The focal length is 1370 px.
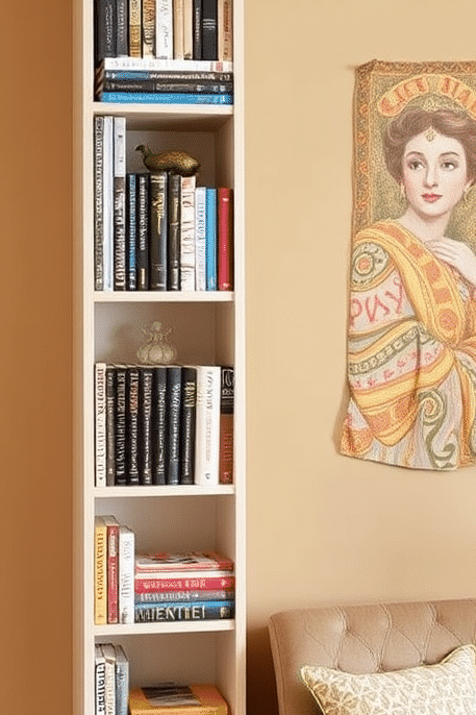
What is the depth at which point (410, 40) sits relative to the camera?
10.1ft

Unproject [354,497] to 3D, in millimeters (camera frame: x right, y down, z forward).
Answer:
(263, 315, 3078)

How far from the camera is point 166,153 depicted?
114 inches

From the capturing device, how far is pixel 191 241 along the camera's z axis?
2795 millimetres

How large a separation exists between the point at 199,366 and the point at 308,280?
1.11 ft

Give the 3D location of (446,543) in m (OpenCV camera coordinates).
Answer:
(0.48, 0.42, 3.11)

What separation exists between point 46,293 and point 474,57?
110 centimetres

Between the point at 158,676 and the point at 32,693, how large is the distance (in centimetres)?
28

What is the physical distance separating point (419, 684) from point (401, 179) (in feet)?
3.63

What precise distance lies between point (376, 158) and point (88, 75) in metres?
0.70

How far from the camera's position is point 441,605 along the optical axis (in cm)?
295

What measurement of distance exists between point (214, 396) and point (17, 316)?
19.5 inches

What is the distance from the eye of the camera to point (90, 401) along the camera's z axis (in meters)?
2.75

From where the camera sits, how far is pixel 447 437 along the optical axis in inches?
122

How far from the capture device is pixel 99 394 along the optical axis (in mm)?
2764

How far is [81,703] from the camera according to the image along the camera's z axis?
2806 millimetres

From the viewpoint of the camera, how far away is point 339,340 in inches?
121

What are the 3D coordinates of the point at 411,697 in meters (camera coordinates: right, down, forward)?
(0.34, 0.67, 2.69)
